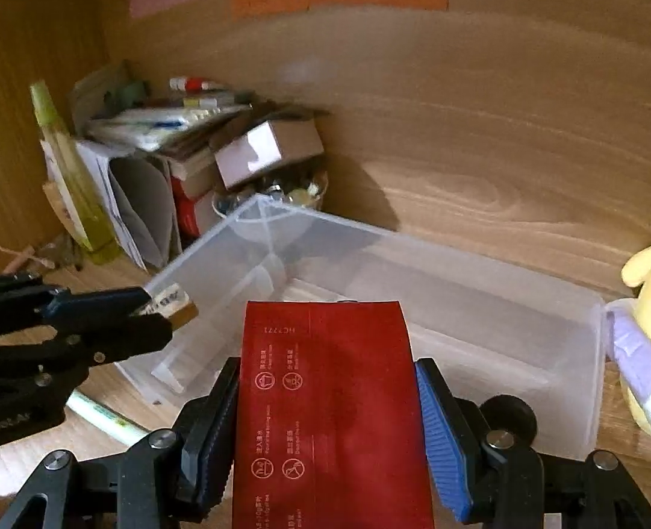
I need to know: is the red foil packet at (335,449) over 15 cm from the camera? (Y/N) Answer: N
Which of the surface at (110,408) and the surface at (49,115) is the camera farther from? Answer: surface at (49,115)
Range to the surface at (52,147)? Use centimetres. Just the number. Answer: 28.4
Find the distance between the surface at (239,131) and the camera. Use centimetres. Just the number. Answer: 29.8
